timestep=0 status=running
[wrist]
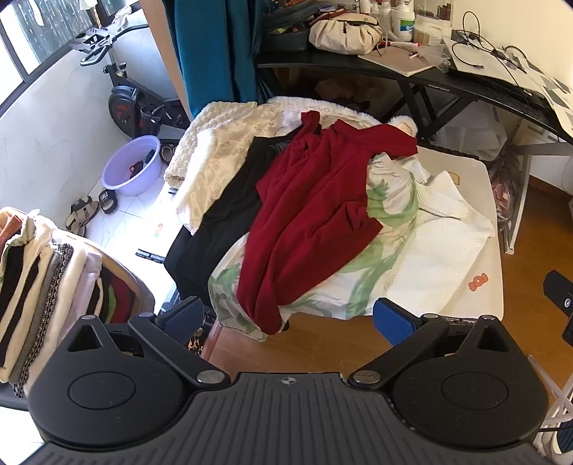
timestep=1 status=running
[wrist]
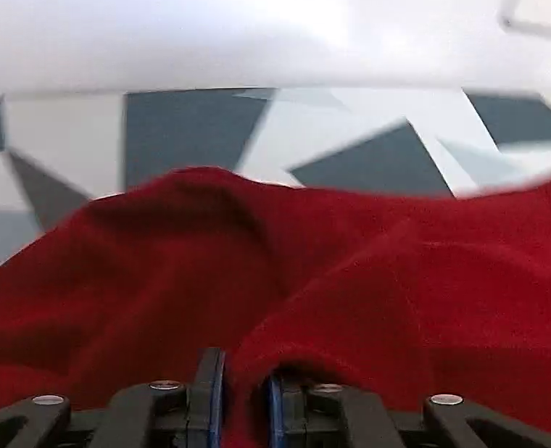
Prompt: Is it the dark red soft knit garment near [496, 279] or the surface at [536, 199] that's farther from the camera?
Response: The surface at [536, 199]

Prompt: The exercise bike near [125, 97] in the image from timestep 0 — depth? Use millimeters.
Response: Approx. 1276 millimeters

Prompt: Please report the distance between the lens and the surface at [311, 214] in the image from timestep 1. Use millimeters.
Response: Approx. 259 millimeters

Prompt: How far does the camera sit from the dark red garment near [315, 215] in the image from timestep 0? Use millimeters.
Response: Approx. 527 millimeters

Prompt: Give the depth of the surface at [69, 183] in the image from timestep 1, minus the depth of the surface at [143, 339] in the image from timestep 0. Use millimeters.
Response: 235 millimeters

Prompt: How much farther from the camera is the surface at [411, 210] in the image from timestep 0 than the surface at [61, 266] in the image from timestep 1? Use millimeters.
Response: 321 millimeters

